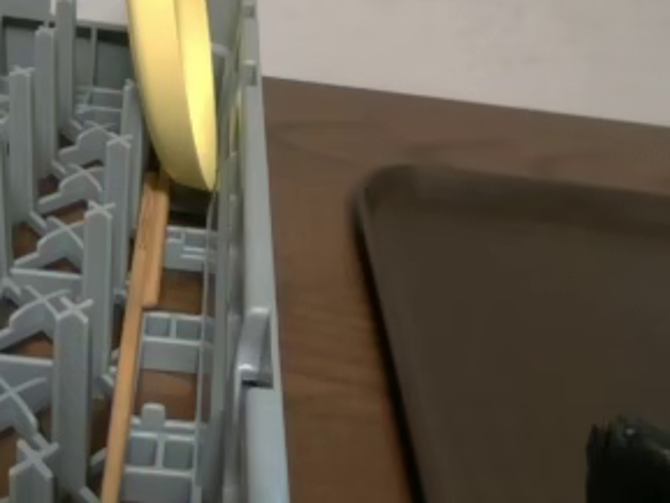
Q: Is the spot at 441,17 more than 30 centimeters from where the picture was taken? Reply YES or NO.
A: YES.
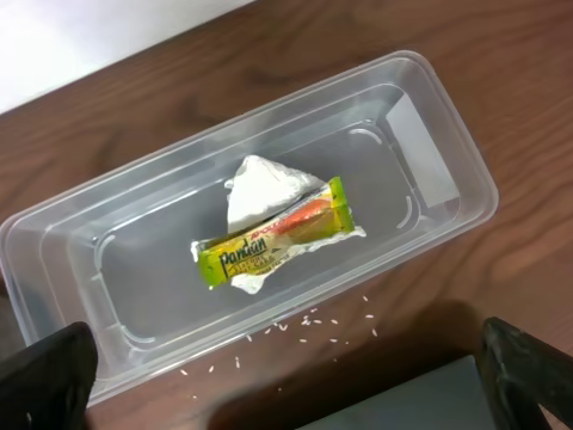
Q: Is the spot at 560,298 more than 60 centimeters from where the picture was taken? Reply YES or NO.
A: NO.
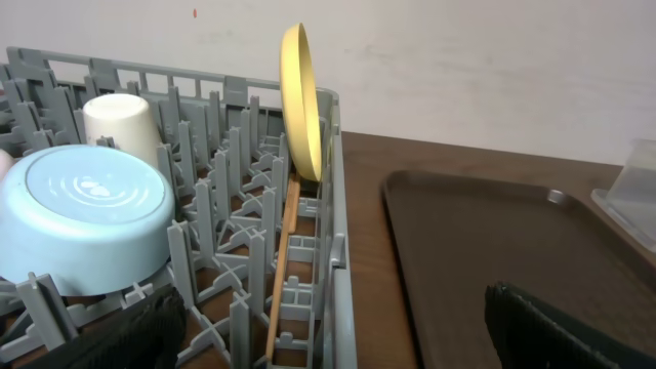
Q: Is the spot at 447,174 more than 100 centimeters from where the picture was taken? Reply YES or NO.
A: NO.
